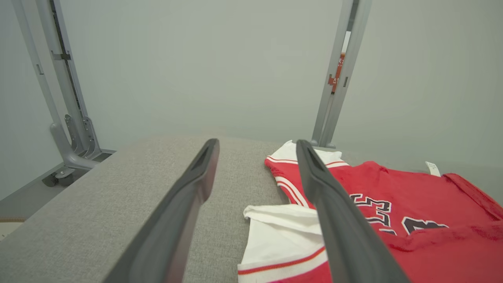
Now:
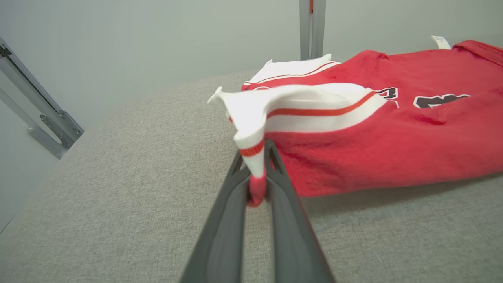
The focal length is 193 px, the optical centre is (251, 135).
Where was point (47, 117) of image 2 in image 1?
[71, 118]
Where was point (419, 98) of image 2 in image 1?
[406, 218]
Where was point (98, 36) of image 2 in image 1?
[150, 71]
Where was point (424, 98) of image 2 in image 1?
[411, 220]
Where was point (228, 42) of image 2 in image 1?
[255, 108]
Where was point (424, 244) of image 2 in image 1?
out of view
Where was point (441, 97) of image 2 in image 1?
[425, 222]
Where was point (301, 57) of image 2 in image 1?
[312, 137]
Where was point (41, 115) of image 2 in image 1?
[67, 115]
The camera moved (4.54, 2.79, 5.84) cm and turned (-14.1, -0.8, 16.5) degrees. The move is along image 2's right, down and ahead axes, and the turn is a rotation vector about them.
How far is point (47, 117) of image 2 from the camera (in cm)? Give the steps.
Same point in image 1: (71, 118)
Lens distortion: too large to triangulate
Depth ≈ 74.6 cm
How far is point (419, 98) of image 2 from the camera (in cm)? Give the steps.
Same point in image 1: (406, 218)
Lens distortion: too large to triangulate
Depth ≈ 21.8 cm
